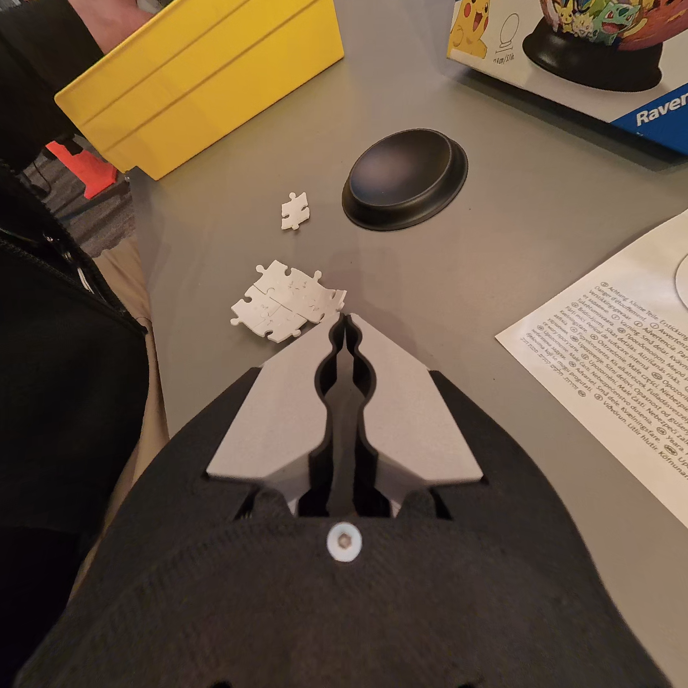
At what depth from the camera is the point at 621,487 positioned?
0.111 m

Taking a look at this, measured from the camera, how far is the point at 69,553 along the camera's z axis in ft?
0.593

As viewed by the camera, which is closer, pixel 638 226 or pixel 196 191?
pixel 638 226

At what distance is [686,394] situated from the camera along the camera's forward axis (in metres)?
0.113

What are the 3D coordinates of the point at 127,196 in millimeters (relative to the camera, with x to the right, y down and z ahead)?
(-1613, -1100, 2149)

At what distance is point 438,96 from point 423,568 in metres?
0.311

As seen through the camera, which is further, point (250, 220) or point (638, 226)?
point (250, 220)

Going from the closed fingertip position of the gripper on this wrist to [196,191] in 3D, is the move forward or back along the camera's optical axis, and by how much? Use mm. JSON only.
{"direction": "forward", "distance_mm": 166}

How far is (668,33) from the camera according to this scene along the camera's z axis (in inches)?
4.91

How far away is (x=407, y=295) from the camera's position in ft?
0.579

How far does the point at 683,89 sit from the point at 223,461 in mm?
234

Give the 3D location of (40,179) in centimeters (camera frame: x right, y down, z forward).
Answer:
(-304.9, -165.3, 289.8)

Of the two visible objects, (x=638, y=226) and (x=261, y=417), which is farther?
(x=638, y=226)

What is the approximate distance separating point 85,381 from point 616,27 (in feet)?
1.209

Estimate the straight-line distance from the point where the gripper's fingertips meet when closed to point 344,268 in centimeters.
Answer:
6.2

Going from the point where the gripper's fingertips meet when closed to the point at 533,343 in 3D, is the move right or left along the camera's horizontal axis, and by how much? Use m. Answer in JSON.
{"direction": "right", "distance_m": 0.092}

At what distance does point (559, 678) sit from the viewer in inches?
1.46

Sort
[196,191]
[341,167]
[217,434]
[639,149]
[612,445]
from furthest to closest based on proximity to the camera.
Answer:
1. [196,191]
2. [341,167]
3. [639,149]
4. [612,445]
5. [217,434]

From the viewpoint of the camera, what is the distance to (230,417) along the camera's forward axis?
0.253 ft

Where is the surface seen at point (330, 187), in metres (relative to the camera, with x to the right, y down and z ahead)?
(-0.011, -0.130, 0.240)

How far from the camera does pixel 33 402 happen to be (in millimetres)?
172

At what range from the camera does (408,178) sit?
0.196 meters

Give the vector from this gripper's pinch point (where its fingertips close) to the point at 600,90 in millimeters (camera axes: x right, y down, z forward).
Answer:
(135, -119, 0)

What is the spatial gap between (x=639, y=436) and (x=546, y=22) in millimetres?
221

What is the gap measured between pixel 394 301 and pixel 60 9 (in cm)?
41.1

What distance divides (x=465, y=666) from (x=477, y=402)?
0.114 meters

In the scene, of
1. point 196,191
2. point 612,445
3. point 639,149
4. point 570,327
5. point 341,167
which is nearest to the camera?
point 612,445
